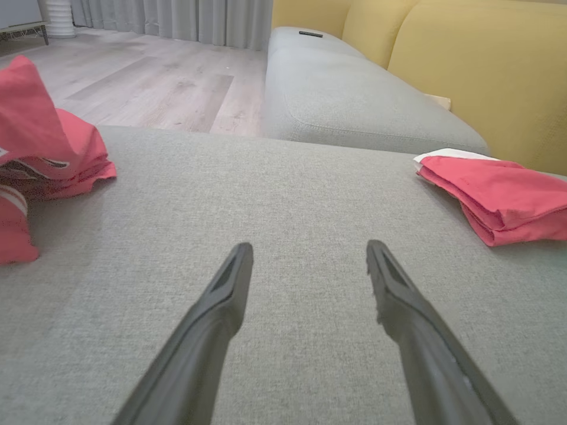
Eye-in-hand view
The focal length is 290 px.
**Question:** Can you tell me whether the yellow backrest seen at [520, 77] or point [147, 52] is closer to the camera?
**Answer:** yellow backrest seen at [520, 77]

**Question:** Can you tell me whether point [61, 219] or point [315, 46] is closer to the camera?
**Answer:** point [61, 219]

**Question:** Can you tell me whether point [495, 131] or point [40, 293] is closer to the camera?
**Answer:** point [40, 293]

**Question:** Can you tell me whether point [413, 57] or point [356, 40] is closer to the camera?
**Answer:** point [413, 57]

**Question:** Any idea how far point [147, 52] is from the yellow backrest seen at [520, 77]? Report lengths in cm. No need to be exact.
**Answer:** 281

